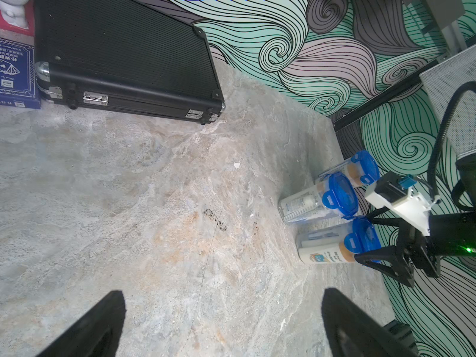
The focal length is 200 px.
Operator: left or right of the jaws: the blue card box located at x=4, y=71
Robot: left
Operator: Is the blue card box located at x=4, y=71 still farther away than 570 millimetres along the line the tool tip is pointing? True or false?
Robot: false
